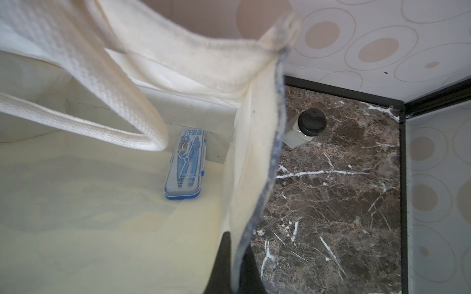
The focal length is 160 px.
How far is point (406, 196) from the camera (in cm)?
37.7
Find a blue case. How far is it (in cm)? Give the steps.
Pixel: (187, 161)
Endpoints: (180, 199), (194, 128)
Size in pixels = √((194 − 180)² + (199 − 128)²) = 72 px
True size ≈ 12.7 cm
Distance = focal length × true size / size in pixels = 160 × 12.7 / 72 = 28.2 cm
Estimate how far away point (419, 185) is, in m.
0.40
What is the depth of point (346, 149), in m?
0.38
